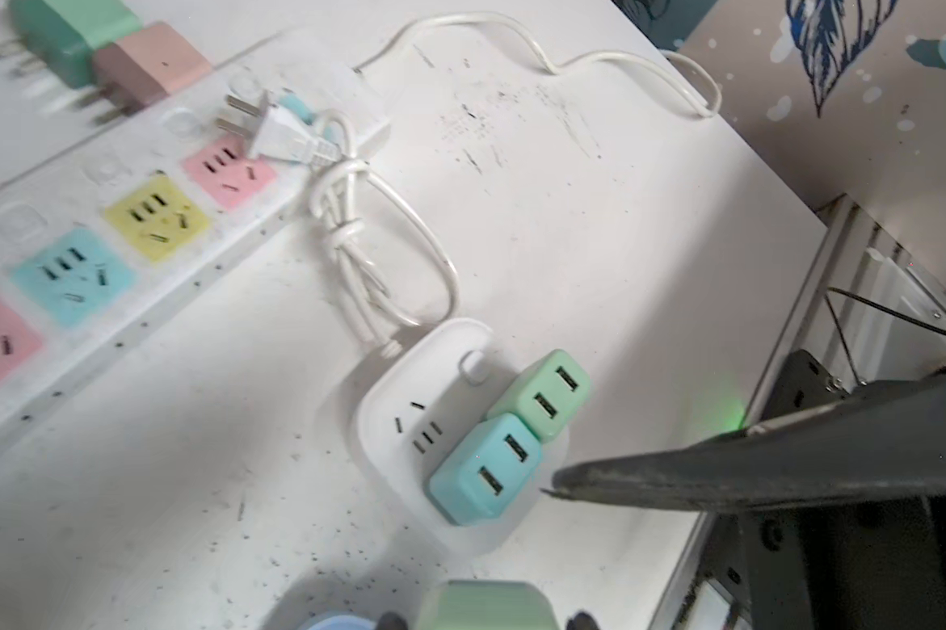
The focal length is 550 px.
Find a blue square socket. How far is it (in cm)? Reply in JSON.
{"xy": [478, 479], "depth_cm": 22.4}
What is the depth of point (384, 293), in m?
0.307
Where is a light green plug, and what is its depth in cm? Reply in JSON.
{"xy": [74, 18], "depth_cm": 27.9}
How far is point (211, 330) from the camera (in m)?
0.277
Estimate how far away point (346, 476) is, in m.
0.278
